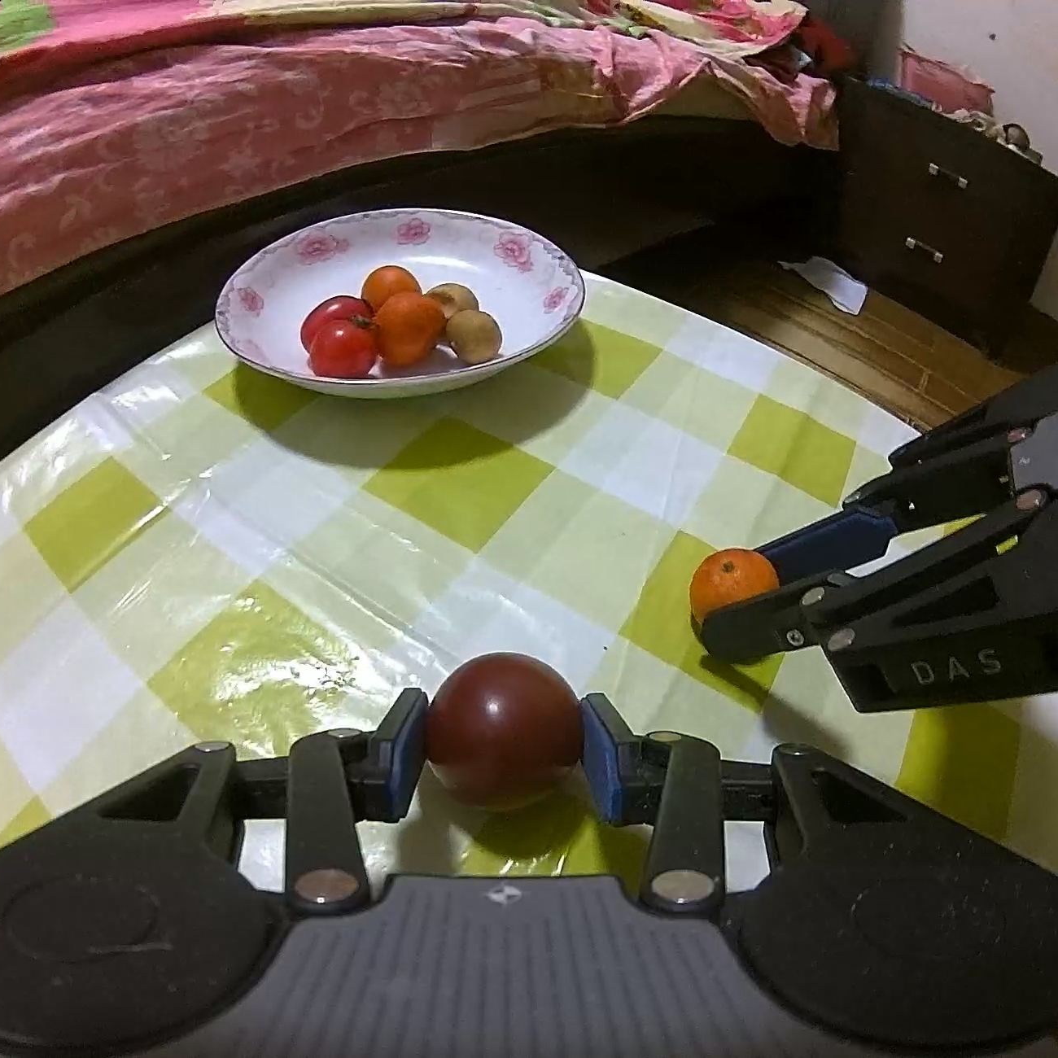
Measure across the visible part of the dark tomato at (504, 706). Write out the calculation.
Real size ≈ 3.6 cm
Edges: (504, 652), (504, 806)
Size in pixels = 806 − 652 = 154 px
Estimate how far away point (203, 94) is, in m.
0.225
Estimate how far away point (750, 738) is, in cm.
17.4
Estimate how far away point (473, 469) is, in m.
0.241
